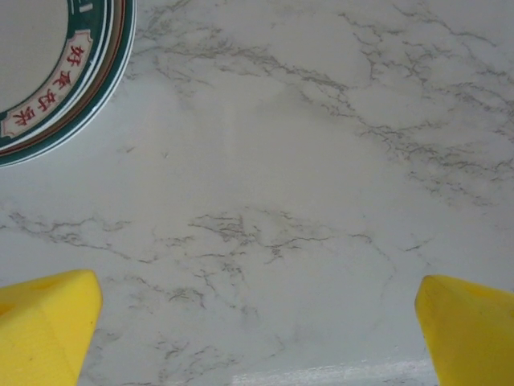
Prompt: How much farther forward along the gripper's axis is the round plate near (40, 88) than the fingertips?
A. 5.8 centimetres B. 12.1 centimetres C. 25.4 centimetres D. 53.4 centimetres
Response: B

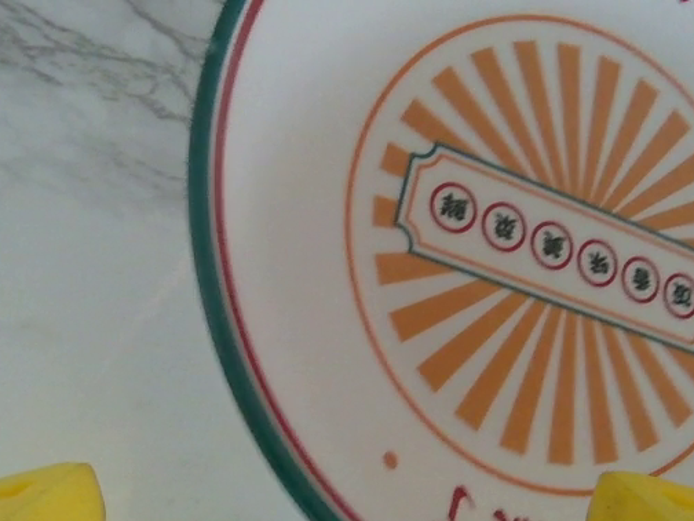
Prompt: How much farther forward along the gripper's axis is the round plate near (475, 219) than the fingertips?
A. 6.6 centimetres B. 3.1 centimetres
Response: A

